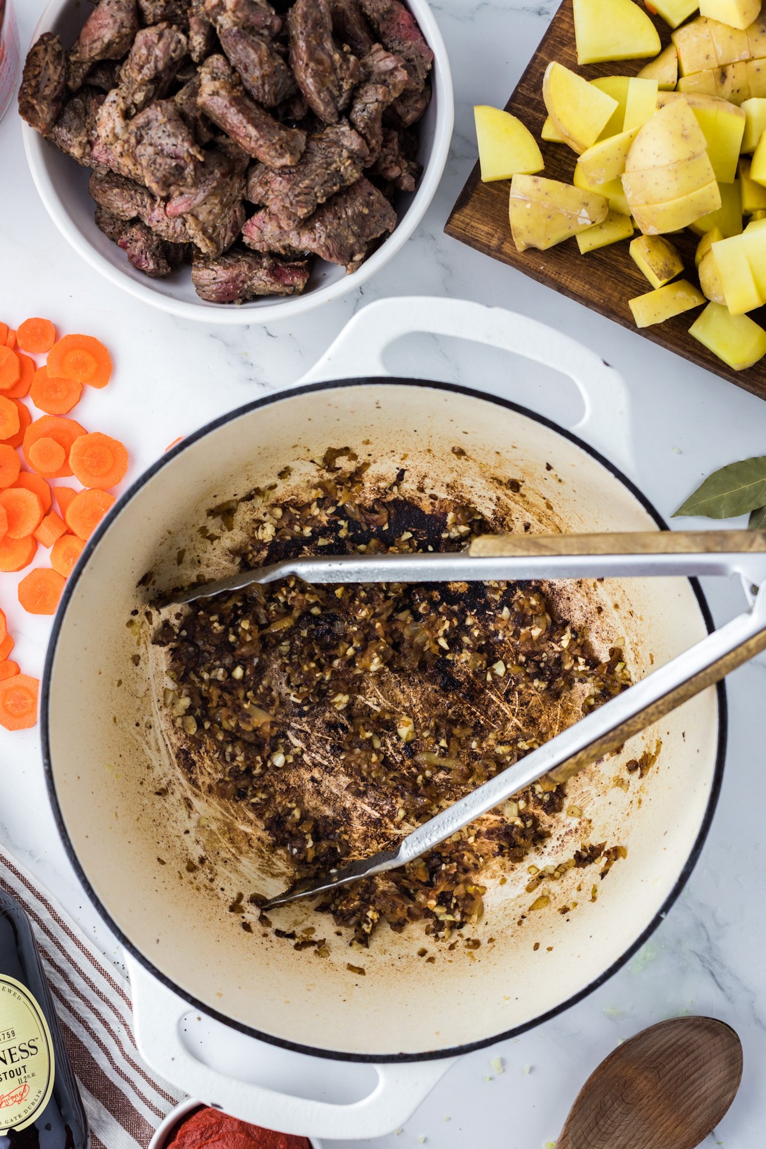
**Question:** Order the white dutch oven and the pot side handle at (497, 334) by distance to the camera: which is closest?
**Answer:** the pot side handle

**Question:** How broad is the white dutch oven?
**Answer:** 293 millimetres

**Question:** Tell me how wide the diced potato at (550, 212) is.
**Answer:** 29 millimetres

